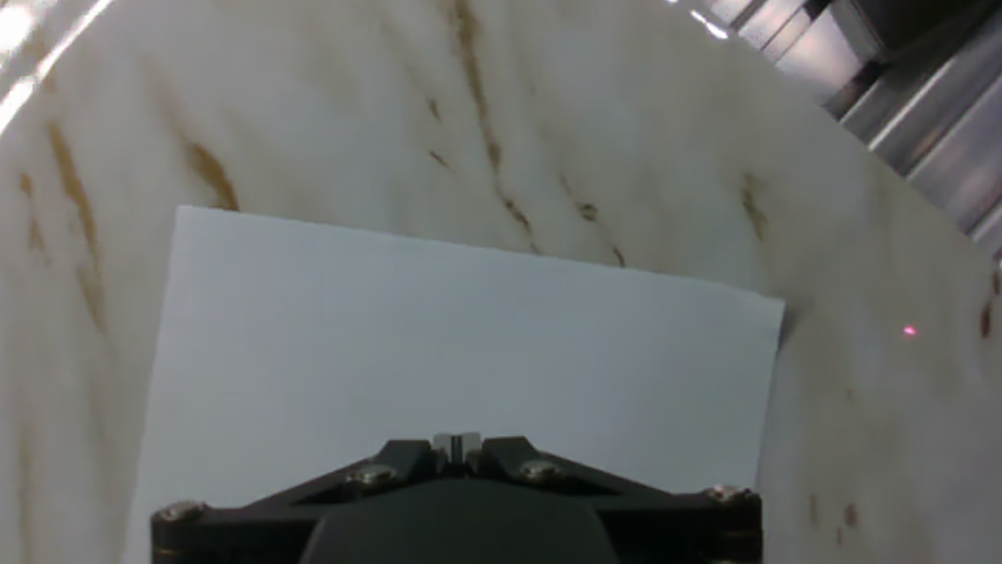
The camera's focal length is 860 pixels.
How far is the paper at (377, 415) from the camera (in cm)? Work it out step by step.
Real span ≈ 29.2 cm
Edges: (151, 383), (754, 469)
Apparent span = sqrt((754 - 151)^2 + (469 - 383)^2) = 609 px
Depth = focal length * real span / apparent span = 860 * 29.2 / 609 = 41.2 cm
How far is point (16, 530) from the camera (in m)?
0.434
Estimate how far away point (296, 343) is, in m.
0.420
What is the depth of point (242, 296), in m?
0.422
